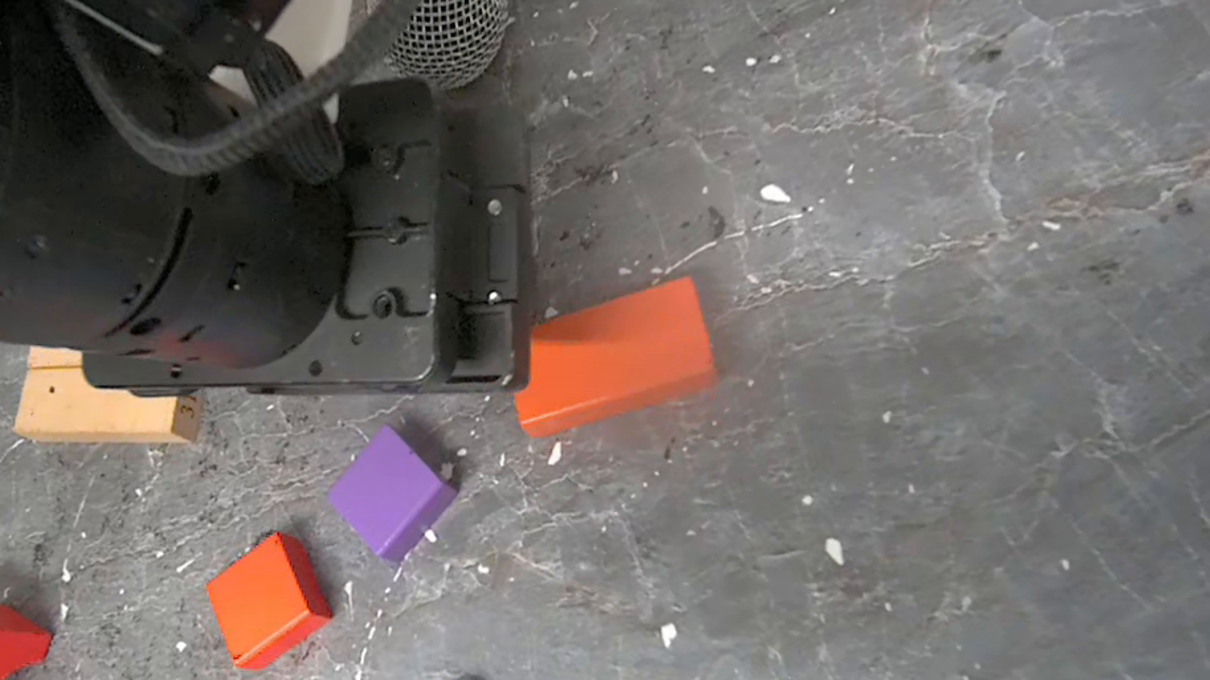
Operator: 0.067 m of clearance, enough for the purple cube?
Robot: Yes
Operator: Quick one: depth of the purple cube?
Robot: Depth: 0.280 m.
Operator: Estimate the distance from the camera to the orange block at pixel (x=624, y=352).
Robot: Estimated at 0.265 m.
